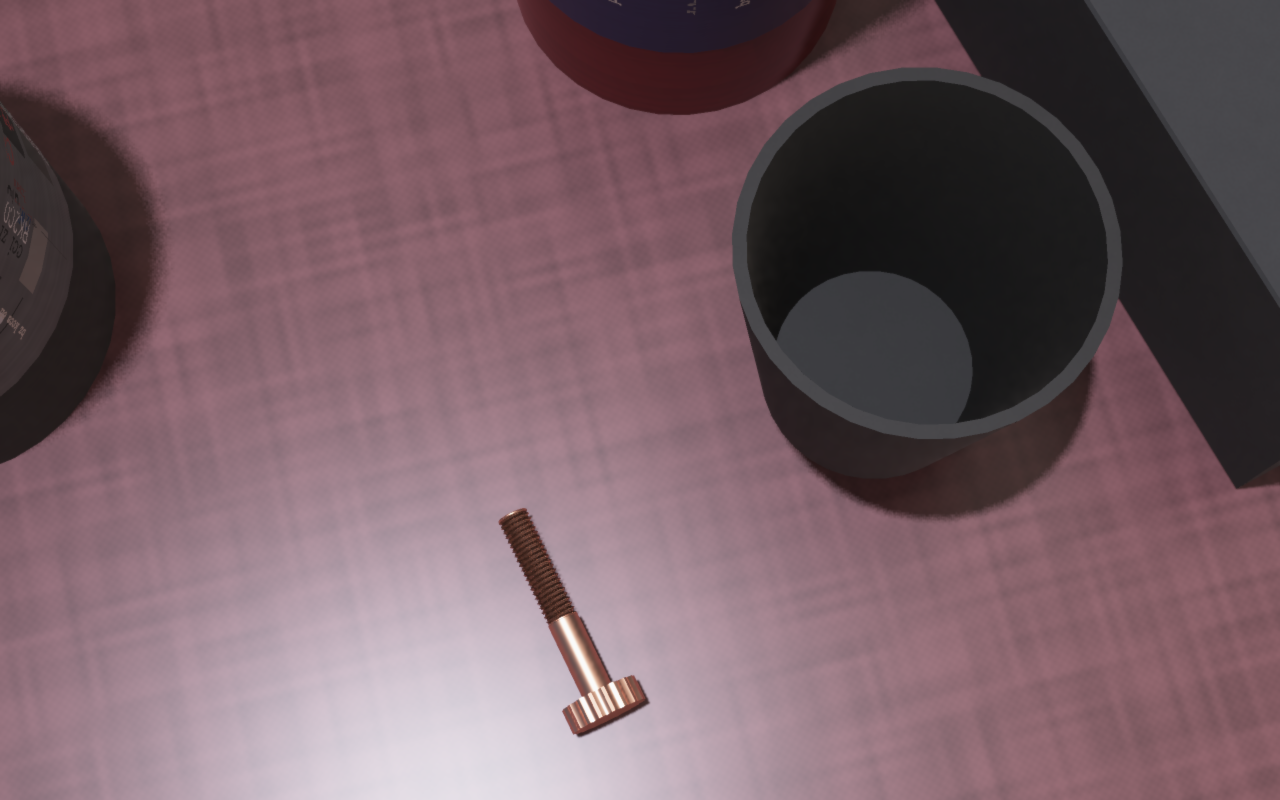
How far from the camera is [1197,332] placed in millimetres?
471

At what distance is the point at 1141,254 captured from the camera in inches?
18.88

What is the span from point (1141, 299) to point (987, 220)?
0.192 ft

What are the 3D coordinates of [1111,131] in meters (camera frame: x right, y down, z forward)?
(0.109, -0.062, 0.461)

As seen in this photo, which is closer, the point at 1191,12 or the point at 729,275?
the point at 1191,12

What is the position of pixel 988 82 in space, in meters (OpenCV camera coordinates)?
(0.073, -0.067, 0.416)

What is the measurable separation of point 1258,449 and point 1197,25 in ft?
0.336

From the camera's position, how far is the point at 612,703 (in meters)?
0.464

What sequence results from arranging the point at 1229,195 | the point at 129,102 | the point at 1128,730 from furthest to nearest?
the point at 129,102 > the point at 1128,730 > the point at 1229,195

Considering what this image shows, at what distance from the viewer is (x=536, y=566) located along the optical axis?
0.478 meters

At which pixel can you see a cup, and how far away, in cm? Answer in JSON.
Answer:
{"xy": [920, 267], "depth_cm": 49.7}

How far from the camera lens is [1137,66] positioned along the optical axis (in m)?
0.436

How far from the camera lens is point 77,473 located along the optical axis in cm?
49.6

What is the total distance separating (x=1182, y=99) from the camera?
0.434 metres

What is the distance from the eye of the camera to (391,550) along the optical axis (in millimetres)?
492

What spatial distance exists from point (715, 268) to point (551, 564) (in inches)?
3.50

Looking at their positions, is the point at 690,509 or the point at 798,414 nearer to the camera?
the point at 798,414
